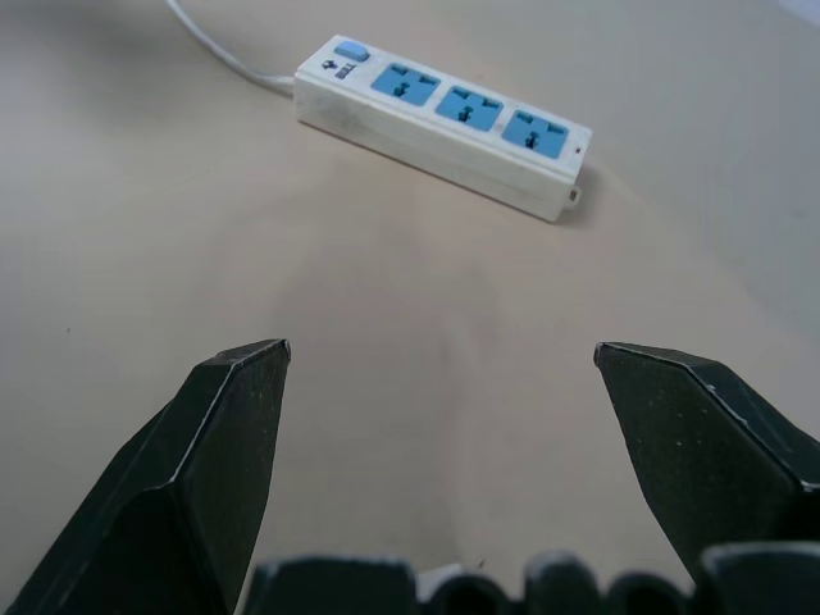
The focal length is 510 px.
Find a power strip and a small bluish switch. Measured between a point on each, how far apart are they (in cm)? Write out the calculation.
Power strip: at (491, 144), depth ≈ 28.8 cm
Small bluish switch: at (351, 50), depth ≈ 31.1 cm
Offset across the image ≈ 10.5 cm
Depth offset = 31.1 - 28.8 = 2.3 cm
Distance = sqrt(offset across the image^2 + depth offset^2) = sqrt(10.5^2 + 2.3^2) = 10.7 cm
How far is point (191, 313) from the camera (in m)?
0.236
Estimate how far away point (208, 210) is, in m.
0.272
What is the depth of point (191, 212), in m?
0.270
